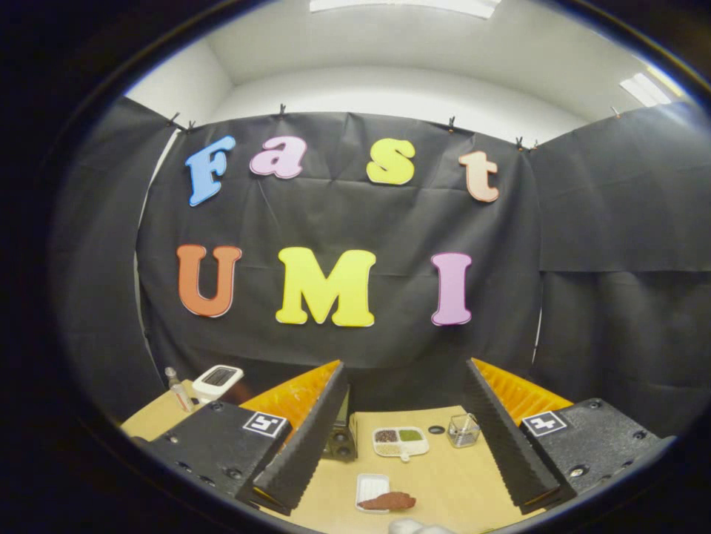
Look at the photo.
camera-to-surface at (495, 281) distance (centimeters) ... 79.7
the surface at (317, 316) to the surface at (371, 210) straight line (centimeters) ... 47.0
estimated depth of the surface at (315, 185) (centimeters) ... 84.8
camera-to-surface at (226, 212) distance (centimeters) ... 83.6
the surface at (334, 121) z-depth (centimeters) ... 86.6
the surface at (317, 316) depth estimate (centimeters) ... 80.9
